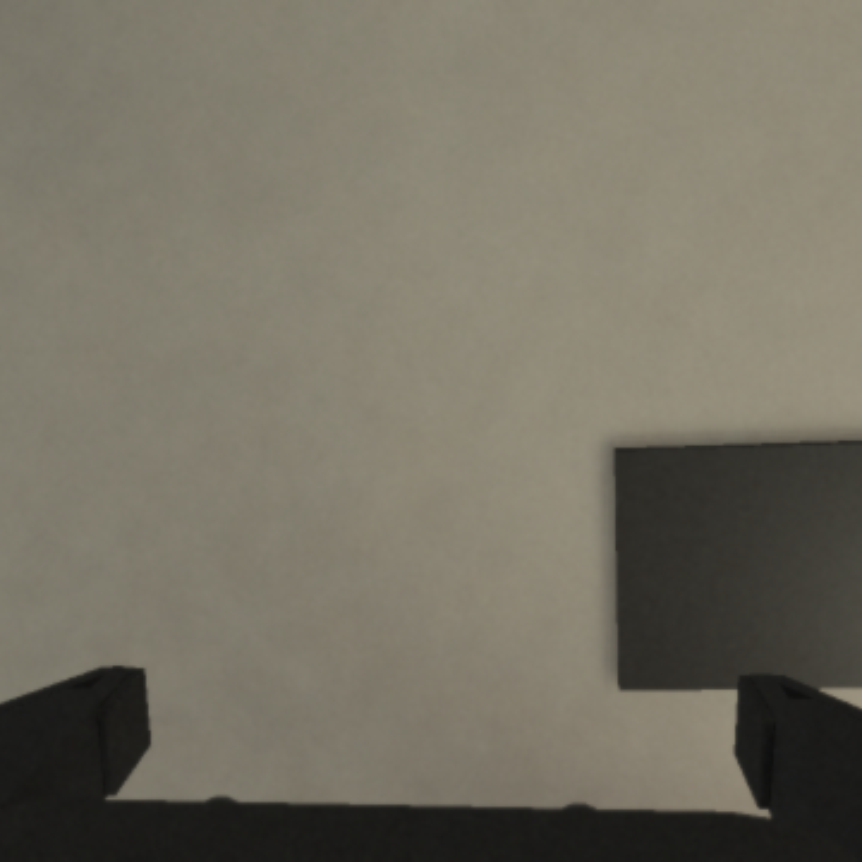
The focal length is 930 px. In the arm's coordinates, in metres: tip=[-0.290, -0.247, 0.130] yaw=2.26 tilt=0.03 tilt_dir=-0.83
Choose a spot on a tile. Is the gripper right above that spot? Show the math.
Tile: at (748, 563)
Where the gripper would land: (484, 472)
Offset right in the image ~ 0.078 m
Offset up in the image ~ -0.025 m
Image right, in the arm's axes = (cos(yaw), sin(yaw)) = (cos(2.26), sin(2.26)) = (-0.636, 0.772)
Image up, in the arm's axes = (-sin(yaw), cos(yaw)) = (-0.772, -0.636)
Move = offset right * image right + offset up * image up = 0.078 * (-0.636, 0.772) + (-0.025) * (-0.772, -0.636) = (-0.030, 0.076) m
New position = tip + move = (-0.290, -0.247) + (-0.030, 0.076) = (-0.320, -0.171) m
Length of the move = sqrt((-0.030)**2 + 0.076**2) = 0.082 m
Lined up (within 0.02 m)? 0.082 >= 0.02, so no
